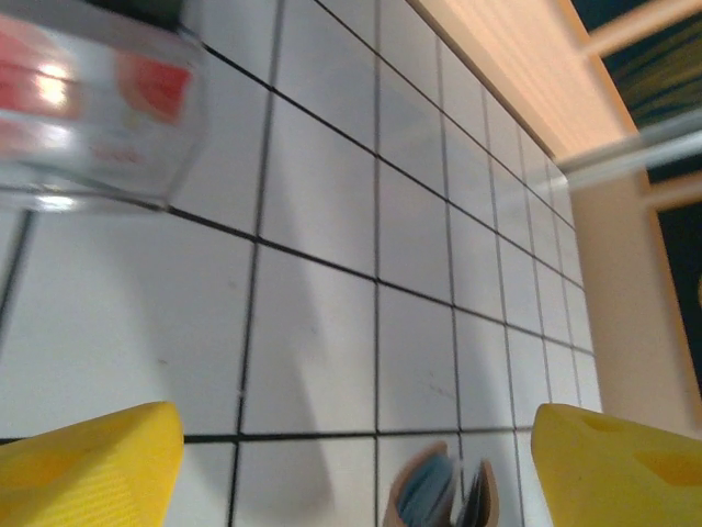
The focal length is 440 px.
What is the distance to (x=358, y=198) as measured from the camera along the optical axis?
30.7 centimetres

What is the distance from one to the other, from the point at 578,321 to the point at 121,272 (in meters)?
0.614

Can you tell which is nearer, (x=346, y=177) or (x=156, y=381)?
(x=156, y=381)

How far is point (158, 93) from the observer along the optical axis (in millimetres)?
155

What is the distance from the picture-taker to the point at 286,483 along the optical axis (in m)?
0.216

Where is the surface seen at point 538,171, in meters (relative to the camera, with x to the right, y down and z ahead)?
(0.273, -0.136, 0.624)

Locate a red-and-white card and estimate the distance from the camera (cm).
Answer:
[89,99], 14.4 cm

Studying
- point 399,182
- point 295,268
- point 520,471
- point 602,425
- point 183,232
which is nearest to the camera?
point 602,425

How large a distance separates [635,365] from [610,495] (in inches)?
27.63

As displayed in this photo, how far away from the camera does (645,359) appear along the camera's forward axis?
636 mm

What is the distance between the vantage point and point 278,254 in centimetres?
24.3

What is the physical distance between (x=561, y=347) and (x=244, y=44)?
1.622 feet

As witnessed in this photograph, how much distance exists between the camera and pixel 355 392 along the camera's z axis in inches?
10.42

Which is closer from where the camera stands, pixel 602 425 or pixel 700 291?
pixel 602 425

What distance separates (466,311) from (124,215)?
0.291 metres

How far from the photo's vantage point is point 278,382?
8.88 inches

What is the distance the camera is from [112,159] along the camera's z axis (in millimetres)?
166

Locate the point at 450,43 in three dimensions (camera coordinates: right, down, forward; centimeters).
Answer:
(11.8, -25.9, 50.2)
